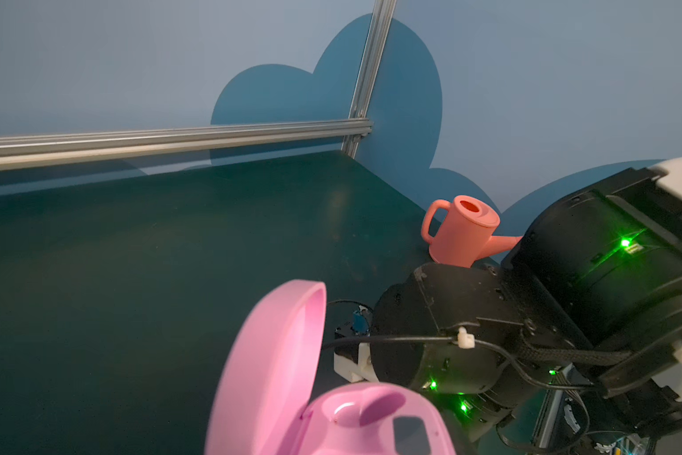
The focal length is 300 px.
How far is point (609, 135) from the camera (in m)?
0.512
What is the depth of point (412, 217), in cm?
70.3
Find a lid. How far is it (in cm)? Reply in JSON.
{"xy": [249, 447], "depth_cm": 6.4}
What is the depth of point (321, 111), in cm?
73.2
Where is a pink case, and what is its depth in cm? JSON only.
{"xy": [320, 449], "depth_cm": 7.1}
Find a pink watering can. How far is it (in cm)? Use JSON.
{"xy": [465, 240], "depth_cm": 54.4}
